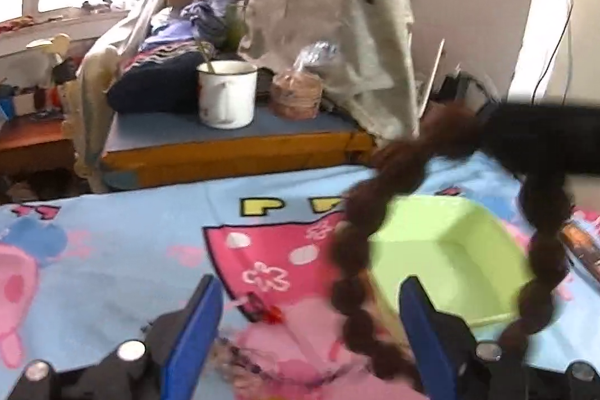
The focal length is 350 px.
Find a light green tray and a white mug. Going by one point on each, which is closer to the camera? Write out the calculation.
Light green tray: at (471, 268), depth ≈ 35.2 cm
White mug: at (227, 91), depth ≈ 45.2 cm
Compare the depths: 35.2 < 45.2
Closer to the camera: light green tray
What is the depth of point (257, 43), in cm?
83.1
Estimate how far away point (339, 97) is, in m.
0.565
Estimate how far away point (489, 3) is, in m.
0.555
